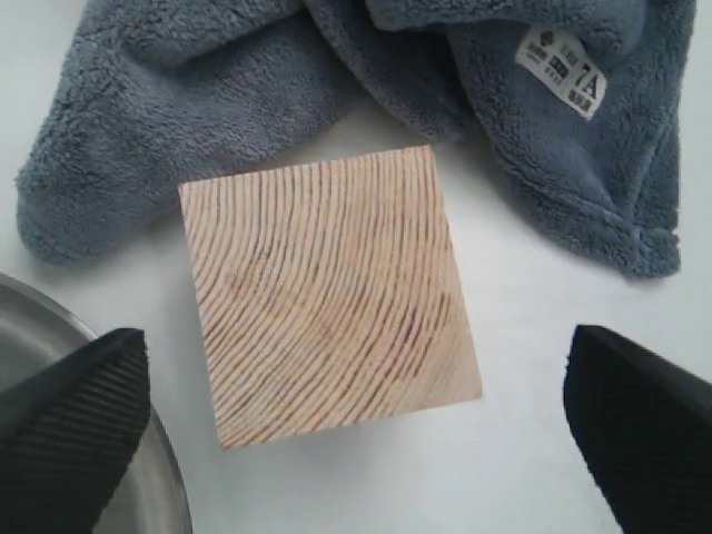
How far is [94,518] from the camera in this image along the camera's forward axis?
98 mm

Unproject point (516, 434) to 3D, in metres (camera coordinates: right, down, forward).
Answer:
(0.071, 0.084, 0.241)

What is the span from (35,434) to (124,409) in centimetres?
2.8

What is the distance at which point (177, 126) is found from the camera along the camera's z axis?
0.627ft

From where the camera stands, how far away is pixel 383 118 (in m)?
0.250

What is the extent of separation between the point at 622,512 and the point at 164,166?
168 mm

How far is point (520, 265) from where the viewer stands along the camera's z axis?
0.813ft

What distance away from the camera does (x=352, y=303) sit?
0.162 m

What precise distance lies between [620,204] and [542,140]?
0.174ft

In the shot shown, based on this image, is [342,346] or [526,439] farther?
[526,439]

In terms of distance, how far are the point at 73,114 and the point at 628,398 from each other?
0.172m

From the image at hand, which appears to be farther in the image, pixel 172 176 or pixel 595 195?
pixel 595 195

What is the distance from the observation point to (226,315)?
0.159 metres

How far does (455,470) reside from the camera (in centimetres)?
23.8

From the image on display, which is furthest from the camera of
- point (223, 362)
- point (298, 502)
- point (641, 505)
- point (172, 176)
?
point (298, 502)

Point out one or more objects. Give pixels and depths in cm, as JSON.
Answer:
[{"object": "cube", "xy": [328, 294], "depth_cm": 16.2}]

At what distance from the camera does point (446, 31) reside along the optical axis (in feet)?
0.677

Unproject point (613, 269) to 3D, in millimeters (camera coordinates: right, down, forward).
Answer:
(117, 12, 249)
